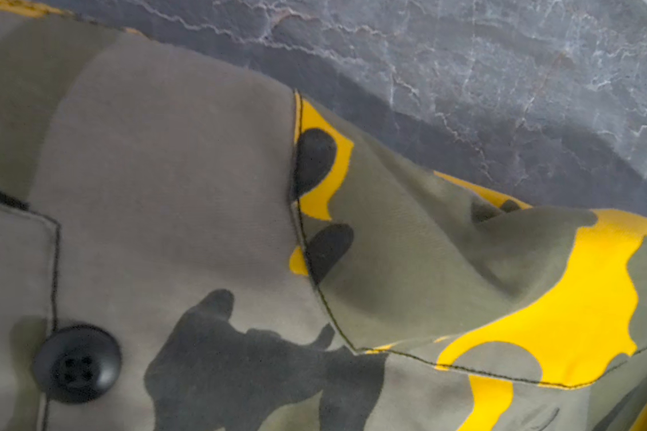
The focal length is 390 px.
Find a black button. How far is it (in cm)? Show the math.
Pixel: (75, 366)
Edge pixels: (60, 330), (94, 398)
Apparent size = √((94 - 60)² + (398 - 330)²) = 76 px
Physical size ≈ 1.8 cm
Depth = focal length × physical size / apparent size = 390 × 1.8 / 76 = 9.2 cm
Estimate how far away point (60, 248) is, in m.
0.09
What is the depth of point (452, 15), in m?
0.15
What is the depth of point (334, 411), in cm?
13.9
